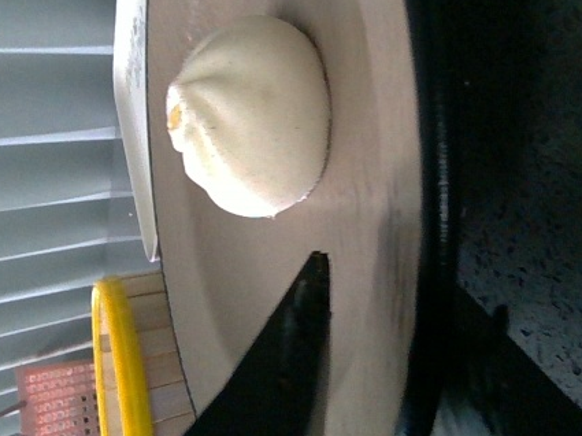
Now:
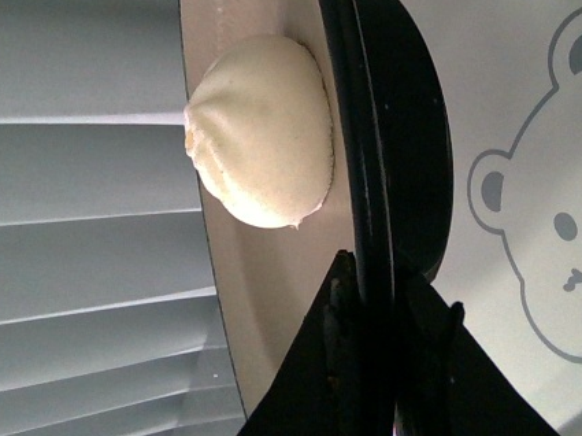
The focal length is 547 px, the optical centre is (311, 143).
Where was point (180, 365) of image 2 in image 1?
[90, 214]
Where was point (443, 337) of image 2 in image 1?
on the gripper
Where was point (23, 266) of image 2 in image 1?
out of view
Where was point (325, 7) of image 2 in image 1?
on the gripper
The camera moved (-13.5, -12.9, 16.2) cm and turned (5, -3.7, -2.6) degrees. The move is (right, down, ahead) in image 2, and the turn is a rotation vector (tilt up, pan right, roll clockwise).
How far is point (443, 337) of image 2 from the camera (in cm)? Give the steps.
Same point in image 1: it moves with the camera, so can't triangulate
Depth ~ 7.4 cm
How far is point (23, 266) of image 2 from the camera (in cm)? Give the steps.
Same point in image 1: out of view, so can't triangulate
Depth ~ 52.0 cm
